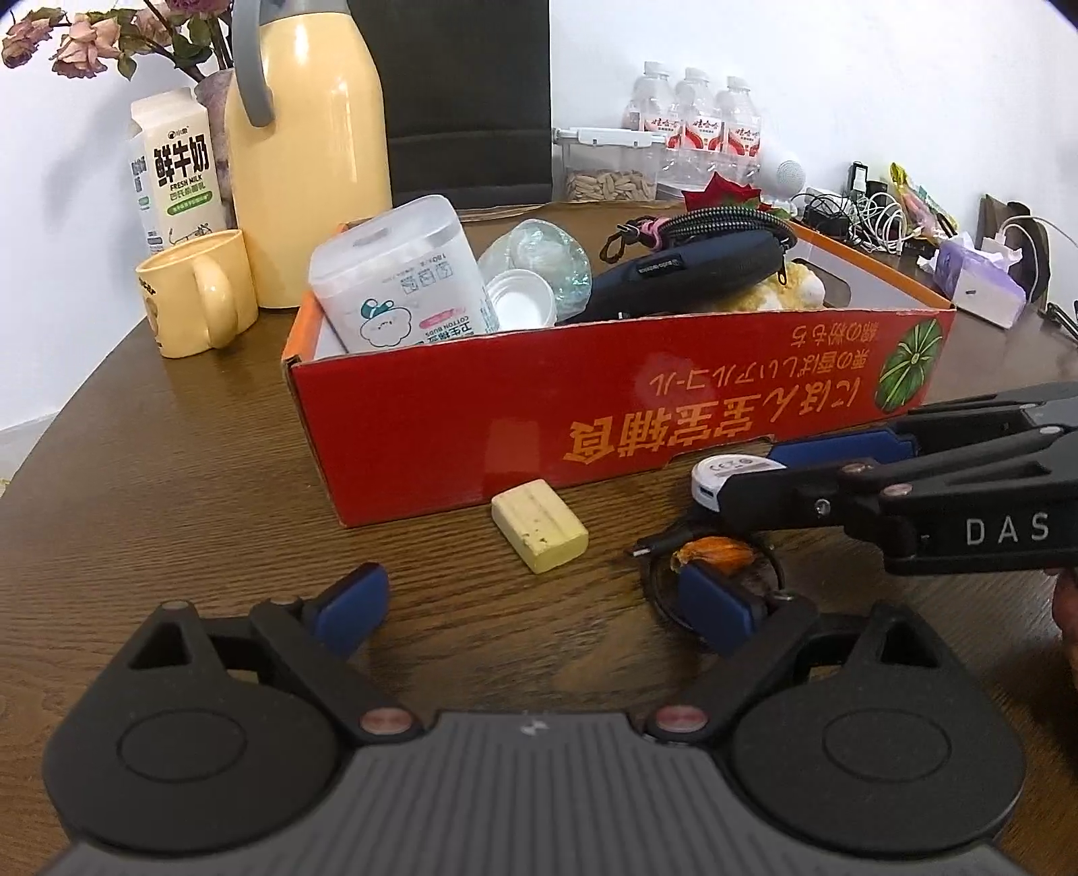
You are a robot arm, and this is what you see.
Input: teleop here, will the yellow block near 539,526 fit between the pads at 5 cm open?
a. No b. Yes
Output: b
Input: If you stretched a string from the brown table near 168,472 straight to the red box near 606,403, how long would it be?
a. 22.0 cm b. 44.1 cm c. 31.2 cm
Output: a
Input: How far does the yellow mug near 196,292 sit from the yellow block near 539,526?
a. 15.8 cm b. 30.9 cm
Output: b
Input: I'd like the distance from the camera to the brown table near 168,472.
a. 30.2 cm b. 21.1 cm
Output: b
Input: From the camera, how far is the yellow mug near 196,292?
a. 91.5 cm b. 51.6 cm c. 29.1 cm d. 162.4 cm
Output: c
